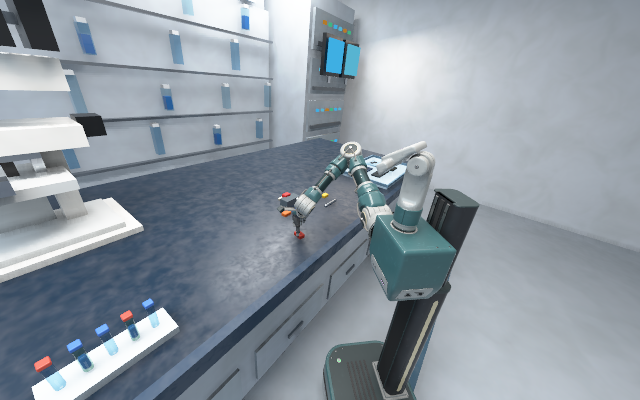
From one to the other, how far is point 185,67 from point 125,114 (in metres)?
0.820

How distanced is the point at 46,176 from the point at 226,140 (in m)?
2.606

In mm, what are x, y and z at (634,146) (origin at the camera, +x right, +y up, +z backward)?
(3506, 596, -2609)

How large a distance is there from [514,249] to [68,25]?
185.51 inches

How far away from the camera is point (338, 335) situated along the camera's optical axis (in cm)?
156.1

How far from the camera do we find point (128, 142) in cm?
244.4

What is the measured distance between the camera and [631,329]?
182.7 centimetres

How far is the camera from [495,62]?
10.018 feet

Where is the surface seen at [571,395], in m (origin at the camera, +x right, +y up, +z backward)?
(1.473, -1.145, -1.371)

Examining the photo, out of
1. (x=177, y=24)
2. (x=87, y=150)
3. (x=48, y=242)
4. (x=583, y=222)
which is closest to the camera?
(x=48, y=242)

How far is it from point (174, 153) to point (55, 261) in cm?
223.6

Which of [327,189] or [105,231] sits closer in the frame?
[105,231]

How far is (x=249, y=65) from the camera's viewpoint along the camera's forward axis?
10.648 ft

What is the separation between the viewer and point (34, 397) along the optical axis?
0.528 meters

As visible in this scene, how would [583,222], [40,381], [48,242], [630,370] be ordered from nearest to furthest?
[40,381]
[48,242]
[630,370]
[583,222]

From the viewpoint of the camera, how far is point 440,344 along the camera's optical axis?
157.2cm

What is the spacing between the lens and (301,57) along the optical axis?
3.242m

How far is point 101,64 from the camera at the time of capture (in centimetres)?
201.8

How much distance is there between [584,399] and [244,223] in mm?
2199

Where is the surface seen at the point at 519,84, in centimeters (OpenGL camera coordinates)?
(254.7, 147.5, -298.8)

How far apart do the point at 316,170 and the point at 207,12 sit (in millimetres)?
2277

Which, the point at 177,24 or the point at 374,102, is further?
the point at 374,102
